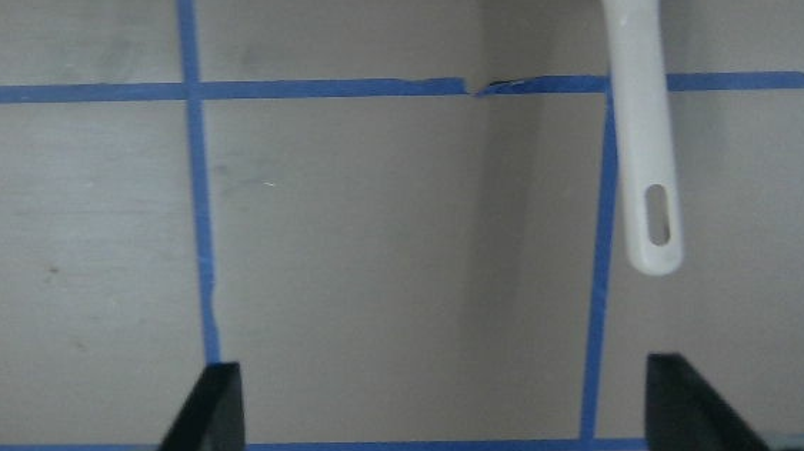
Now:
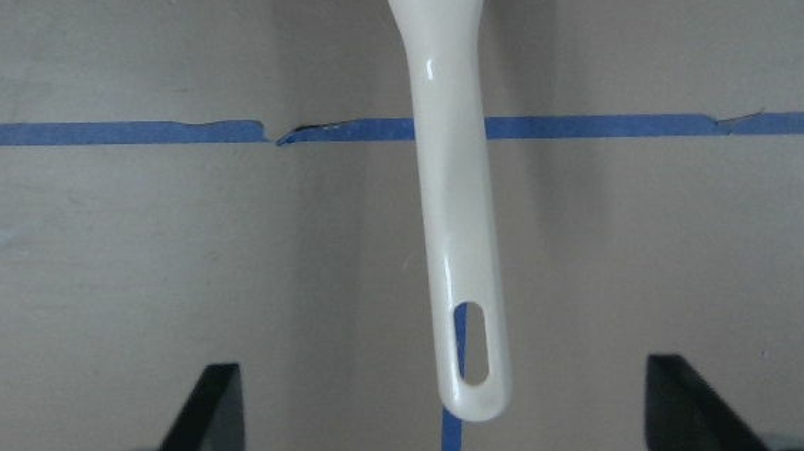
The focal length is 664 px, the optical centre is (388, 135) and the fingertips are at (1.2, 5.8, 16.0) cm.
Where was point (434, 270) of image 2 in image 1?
[627, 165]
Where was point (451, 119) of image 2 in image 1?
[640, 58]
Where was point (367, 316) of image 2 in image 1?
[533, 233]
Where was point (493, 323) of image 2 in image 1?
[673, 202]
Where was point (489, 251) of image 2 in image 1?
[669, 151]
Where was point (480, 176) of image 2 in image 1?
[660, 99]
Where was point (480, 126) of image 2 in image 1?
[661, 63]
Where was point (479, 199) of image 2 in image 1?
[660, 115]
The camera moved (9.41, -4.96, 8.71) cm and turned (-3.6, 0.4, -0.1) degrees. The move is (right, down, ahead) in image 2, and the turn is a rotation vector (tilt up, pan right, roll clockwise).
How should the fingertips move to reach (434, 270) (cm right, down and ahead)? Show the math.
In image 1: (627, 165)
Lens distortion: small
Corrected for the turn = (627, 165) rotated by (3.6, -0.4, 0.1) degrees = (622, 124)
Disparity in x = 622 - 434 = 188 px
Pixels from centre = 622 - 388 = 234 px
Depth = (focal length * move right - pixels from centre * move ahead) / disparity = (664 * 9.41 - 234 * 8.71) / 188 = (6248.24 - 2038.14) / 188 = 4210.1 / 188 = 22.4 cm
Right of the camera = (x - centre x) * depth / focal length = (434 - 388) * 22.4 / 664 = 1.6 cm
Down from the camera = (y - centre y) * depth / focal length = (270 - 135) * 22.4 / 664 = 4.6 cm
Offset = (right, down, depth) - fingertips = (1.6, 4.6, 22.4) - (1.2, 5.8, 16.0) = (0.4, -1.2, 6.4) cm
If I closed now, would that point be between the fingertips? no
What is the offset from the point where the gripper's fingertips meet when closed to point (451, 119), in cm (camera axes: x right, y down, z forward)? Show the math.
In image 1: (640, 58)
Lens distortion: small
Corrected for the turn = (640, 58) rotated by (3.6, -0.4, 0.1) degrees = (637, 16)
Disparity in x = 637 - 451 = 186 px
Pixels from centre = 637 - 388 = 249 px
Depth = (focal length * move right - pixels from centre * move ahead) / disparity = (664 * 9.41 - 249 * 8.71) / 186 = (6248.24 - 2168.79) / 186 = 4079.45 / 186 = 21.9 cm
Right of the camera = (x - centre x) * depth / focal length = (451 - 388) * 21.9 / 664 = 2.1 cm
Down from the camera = (y - centre y) * depth / focal length = (119 - 135) * 21.9 / 664 = -0.5 cm
Offset = (right, down, depth) - fingertips = (2.1, -0.5, 21.9) - (1.2, 5.8, 16.0) = (0.9, -6.3, 5.9) cm
If I closed now, would that point be between the fingertips? no
